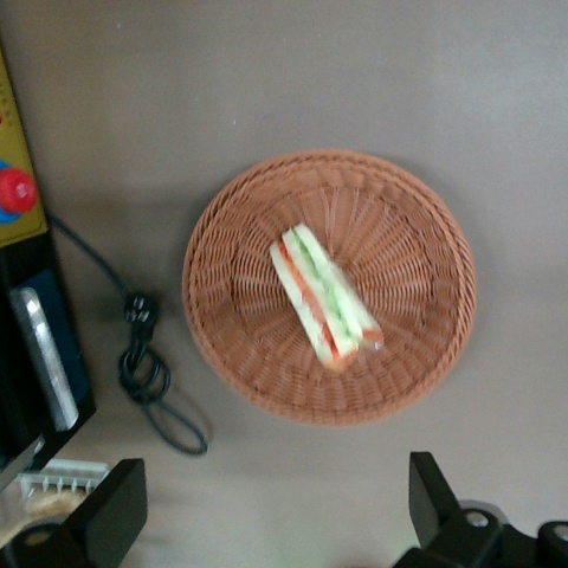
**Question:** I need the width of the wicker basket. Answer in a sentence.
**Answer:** For the wicker basket, the width is 29.5 cm.

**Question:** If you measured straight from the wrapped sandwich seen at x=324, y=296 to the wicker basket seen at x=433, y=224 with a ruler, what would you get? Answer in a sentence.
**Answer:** The segment joining the wrapped sandwich and the wicker basket has a length of 12.7 cm.

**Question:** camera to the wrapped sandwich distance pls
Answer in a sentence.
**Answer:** The wrapped sandwich appears at a camera distance of 41.9 cm.

